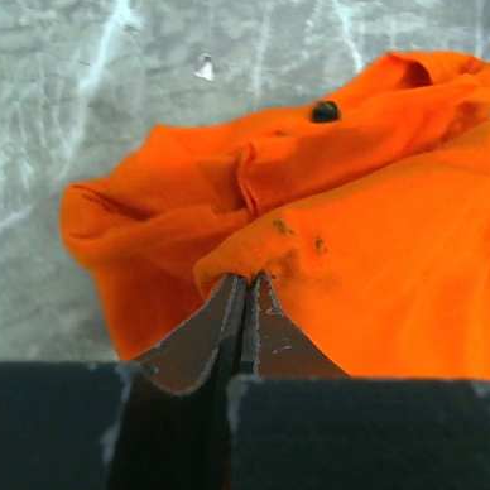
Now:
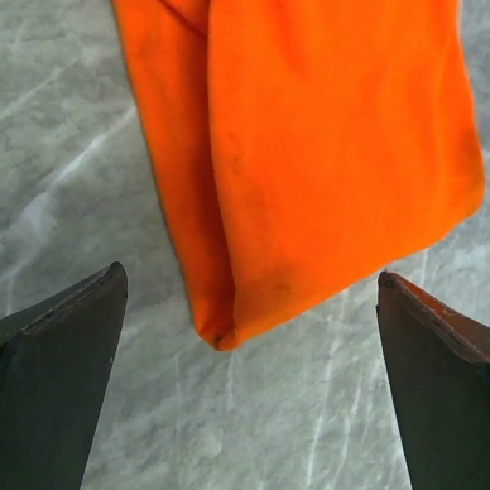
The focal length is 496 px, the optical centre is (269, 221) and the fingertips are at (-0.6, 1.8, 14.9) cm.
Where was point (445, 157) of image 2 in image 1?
[484, 348]
